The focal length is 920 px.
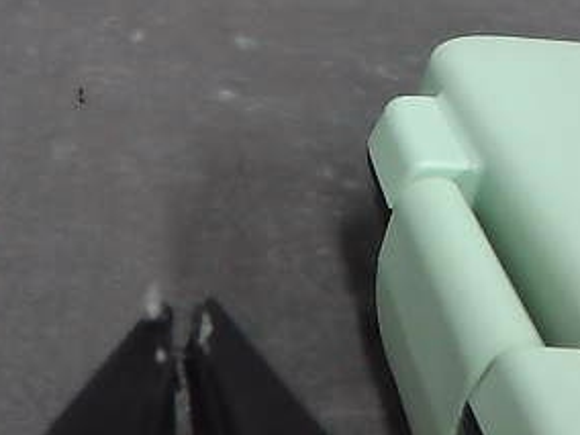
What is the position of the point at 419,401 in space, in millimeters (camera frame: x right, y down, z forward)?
(36, 51, 277)

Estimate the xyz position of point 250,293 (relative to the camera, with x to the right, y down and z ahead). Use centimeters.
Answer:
(-1.5, 2.8, 34.9)

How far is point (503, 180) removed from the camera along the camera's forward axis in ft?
0.924

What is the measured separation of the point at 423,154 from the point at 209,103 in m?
0.195

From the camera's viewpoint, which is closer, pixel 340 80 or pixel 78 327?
pixel 78 327

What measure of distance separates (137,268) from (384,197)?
0.099 metres

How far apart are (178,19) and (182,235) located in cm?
22.2

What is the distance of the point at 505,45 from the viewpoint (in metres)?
0.350

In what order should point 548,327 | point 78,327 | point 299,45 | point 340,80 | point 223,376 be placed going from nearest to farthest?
point 223,376 < point 548,327 < point 78,327 < point 340,80 < point 299,45

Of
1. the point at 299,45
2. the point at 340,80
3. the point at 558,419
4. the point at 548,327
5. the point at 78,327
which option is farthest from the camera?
the point at 299,45

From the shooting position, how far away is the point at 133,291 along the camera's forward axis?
1.116ft

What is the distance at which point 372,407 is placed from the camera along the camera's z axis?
0.310 meters

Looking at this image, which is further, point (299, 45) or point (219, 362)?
point (299, 45)

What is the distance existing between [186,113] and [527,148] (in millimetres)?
210

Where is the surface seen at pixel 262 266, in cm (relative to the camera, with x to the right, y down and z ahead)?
(-1.1, 1.9, 36.3)

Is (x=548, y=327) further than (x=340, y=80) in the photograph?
No

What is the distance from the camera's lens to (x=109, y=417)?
0.091m

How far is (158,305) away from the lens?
0.330 metres

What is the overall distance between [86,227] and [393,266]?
131 mm

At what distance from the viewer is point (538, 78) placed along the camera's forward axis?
329 mm

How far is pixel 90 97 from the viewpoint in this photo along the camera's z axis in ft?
1.494

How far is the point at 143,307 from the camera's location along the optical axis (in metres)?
0.334

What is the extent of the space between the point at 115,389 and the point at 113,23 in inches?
18.45
